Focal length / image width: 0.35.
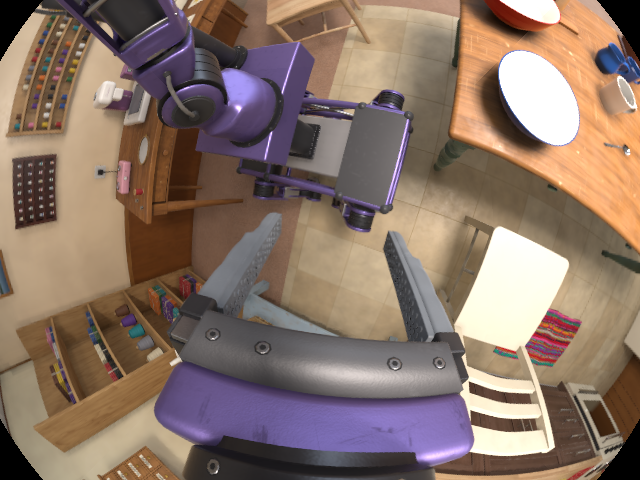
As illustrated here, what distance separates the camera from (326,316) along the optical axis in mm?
1441

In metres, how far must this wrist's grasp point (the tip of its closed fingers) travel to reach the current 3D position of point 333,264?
1.20

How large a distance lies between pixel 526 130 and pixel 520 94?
0.14 m

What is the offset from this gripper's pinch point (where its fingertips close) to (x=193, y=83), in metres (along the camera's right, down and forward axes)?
(-0.175, -0.196, 0.035)

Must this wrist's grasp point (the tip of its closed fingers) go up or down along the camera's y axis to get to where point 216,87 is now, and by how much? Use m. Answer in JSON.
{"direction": "up", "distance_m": 0.205}

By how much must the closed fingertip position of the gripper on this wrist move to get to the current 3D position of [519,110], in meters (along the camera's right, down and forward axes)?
(0.398, -0.259, 0.095)

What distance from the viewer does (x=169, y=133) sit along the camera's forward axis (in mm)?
806

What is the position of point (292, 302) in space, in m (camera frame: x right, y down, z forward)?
(-0.197, 0.447, 1.530)

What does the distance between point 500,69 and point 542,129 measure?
155mm

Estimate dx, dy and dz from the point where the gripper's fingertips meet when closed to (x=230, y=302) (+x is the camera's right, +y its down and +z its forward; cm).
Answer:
(-4.8, 3.2, -8.4)

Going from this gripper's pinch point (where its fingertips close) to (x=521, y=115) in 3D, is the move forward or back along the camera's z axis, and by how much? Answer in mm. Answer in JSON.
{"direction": "forward", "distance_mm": 96}

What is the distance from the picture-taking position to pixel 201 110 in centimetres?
24.6

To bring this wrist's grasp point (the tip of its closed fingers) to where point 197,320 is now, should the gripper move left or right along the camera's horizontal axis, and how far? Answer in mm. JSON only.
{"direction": "left", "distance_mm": 54}

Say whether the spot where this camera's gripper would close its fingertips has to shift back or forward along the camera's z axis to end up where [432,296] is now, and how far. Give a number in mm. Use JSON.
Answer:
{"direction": "back", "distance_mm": 71}

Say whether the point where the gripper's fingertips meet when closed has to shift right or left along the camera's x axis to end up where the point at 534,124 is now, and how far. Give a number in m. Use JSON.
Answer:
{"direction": "right", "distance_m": 0.431}

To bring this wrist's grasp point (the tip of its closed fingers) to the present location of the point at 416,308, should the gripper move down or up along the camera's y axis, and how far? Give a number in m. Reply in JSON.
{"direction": "down", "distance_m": 0.038}

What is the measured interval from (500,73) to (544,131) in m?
0.15

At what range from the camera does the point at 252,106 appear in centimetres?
30.5

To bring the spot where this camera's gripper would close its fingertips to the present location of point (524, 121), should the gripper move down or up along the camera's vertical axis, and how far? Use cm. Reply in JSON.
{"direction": "up", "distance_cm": 23.5}

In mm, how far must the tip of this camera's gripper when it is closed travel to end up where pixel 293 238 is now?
1274
